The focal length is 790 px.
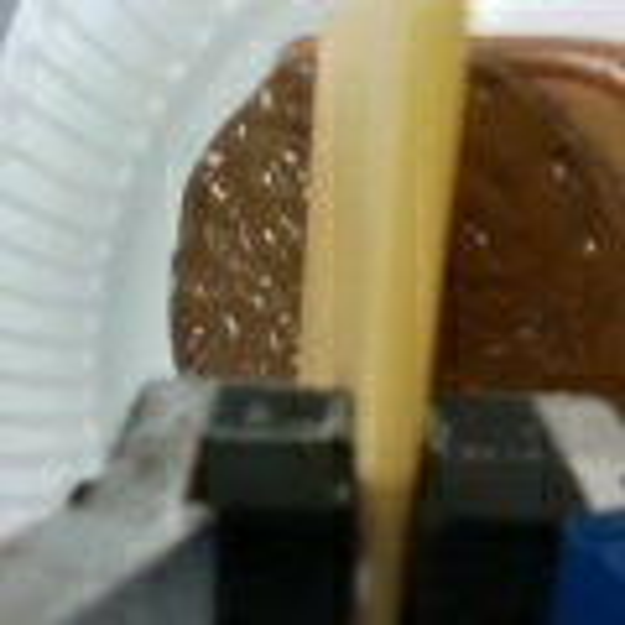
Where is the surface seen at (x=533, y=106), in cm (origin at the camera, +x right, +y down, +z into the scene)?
(2.3, -2.7, 9.2)

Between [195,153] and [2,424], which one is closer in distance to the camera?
[195,153]

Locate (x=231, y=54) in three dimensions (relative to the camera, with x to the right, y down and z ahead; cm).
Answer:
(-1.7, -4.5, 12.7)

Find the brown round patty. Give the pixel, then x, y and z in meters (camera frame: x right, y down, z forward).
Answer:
(236,273), at (-0.016, -0.010, 0.123)

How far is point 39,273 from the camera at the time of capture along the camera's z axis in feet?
0.49

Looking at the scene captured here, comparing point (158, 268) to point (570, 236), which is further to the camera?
point (158, 268)

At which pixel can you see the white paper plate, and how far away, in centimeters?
[80,236], 14.7 centimeters

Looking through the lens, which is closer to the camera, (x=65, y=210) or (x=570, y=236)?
(x=570, y=236)

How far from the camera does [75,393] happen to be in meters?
0.16

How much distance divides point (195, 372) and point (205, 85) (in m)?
0.05

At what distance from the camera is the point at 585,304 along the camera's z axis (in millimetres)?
90

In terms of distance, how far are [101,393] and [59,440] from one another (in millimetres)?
13

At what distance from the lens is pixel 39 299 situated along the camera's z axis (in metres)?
0.15

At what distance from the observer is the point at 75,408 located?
15.8 cm

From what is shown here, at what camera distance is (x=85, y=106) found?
0.14 metres

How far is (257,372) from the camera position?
12.4cm

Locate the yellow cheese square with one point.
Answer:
(377, 195)

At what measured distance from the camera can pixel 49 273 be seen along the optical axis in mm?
151

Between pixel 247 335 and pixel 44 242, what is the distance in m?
0.05
